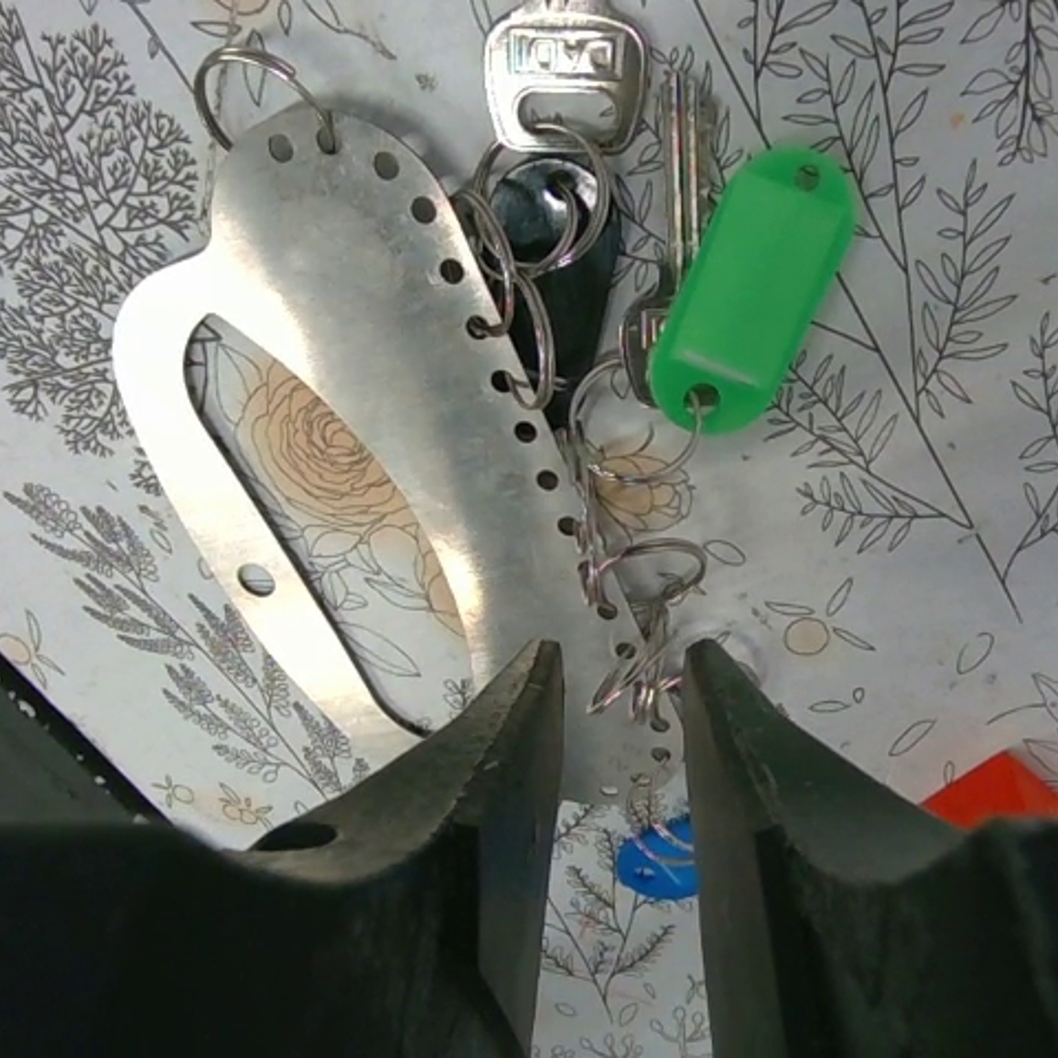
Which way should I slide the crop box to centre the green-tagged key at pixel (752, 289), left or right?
right
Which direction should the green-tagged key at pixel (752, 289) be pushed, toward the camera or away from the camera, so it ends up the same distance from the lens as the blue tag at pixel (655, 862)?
away from the camera
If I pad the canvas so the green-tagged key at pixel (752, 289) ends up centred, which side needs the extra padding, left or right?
right
